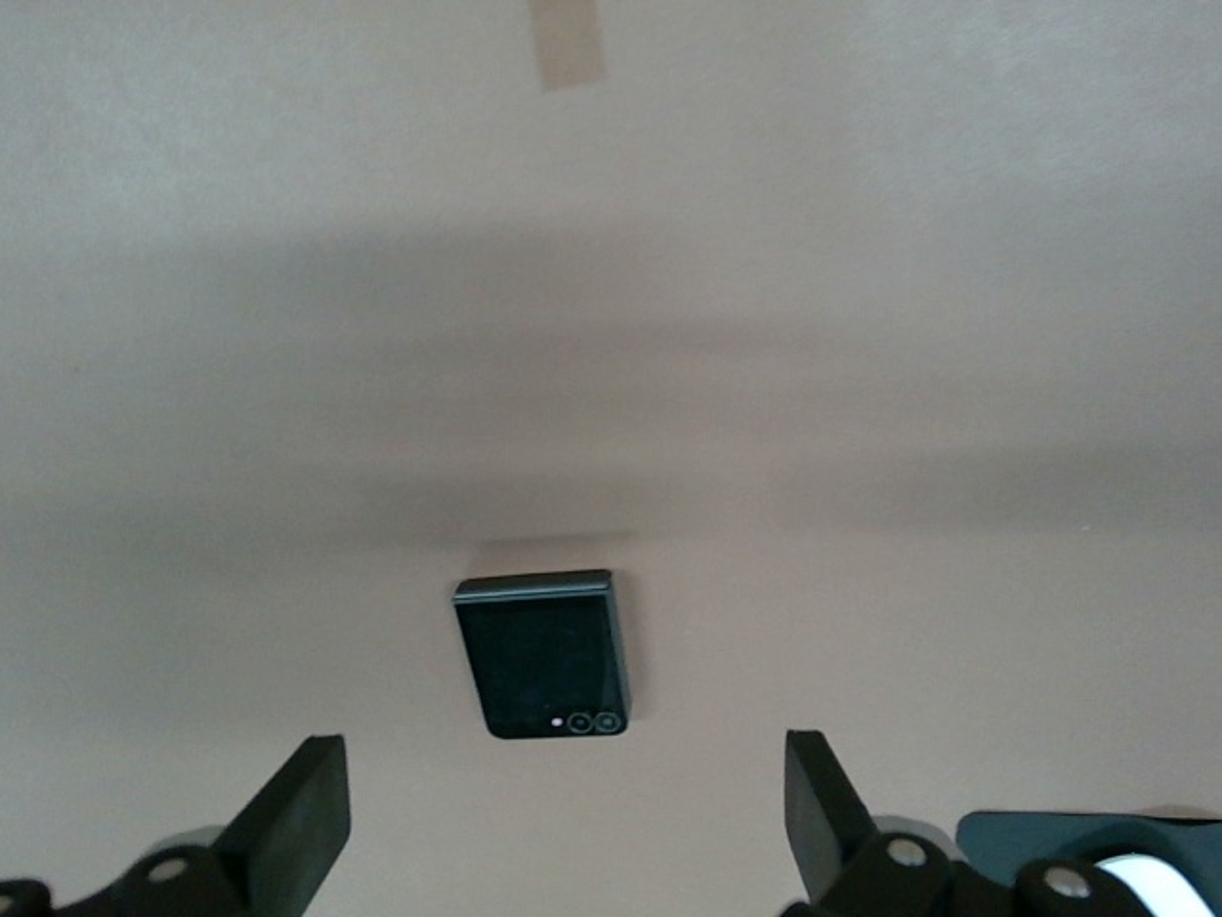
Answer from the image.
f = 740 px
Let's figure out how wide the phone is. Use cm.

7.1 cm

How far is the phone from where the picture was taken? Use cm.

34.1 cm

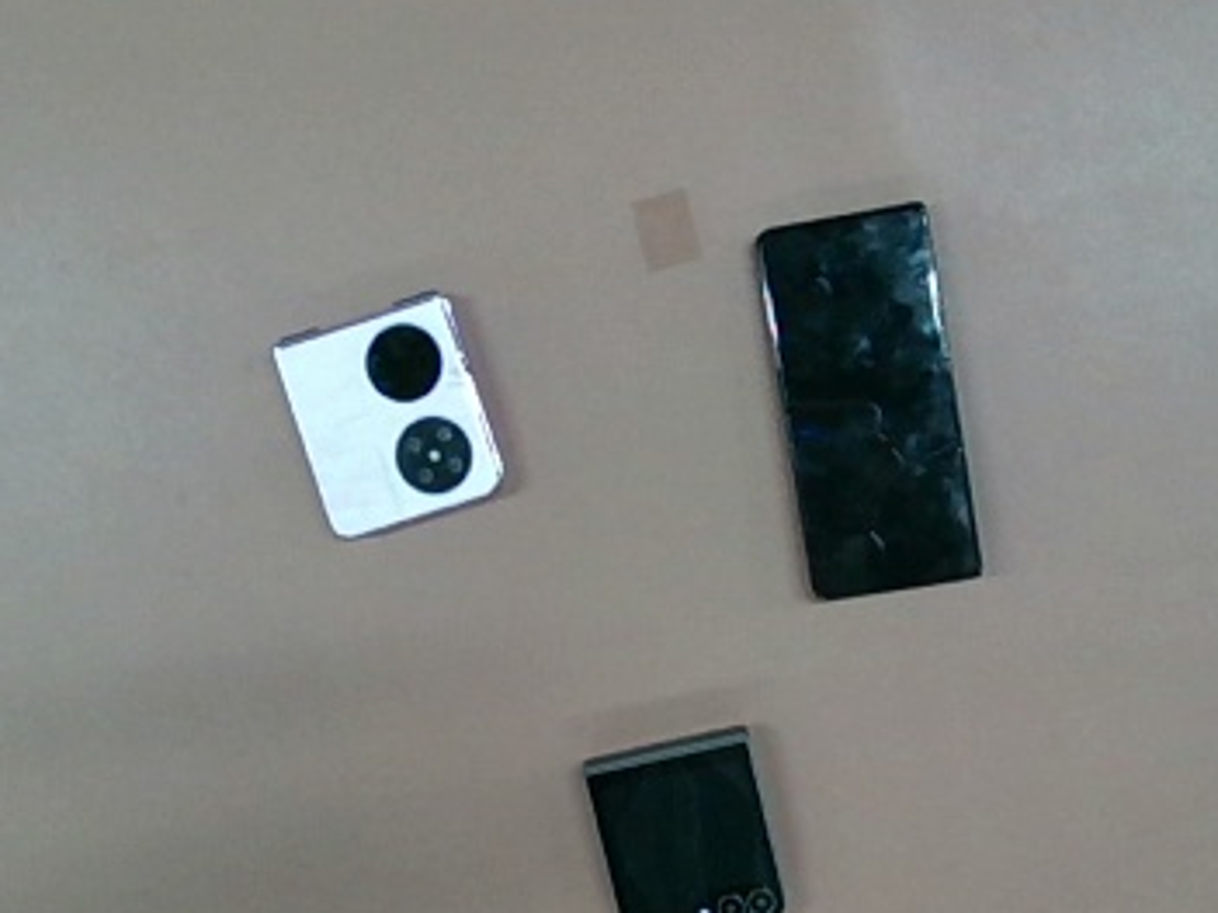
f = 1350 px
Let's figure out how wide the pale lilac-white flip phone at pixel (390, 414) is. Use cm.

7.8 cm

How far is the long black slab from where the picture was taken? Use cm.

56.1 cm

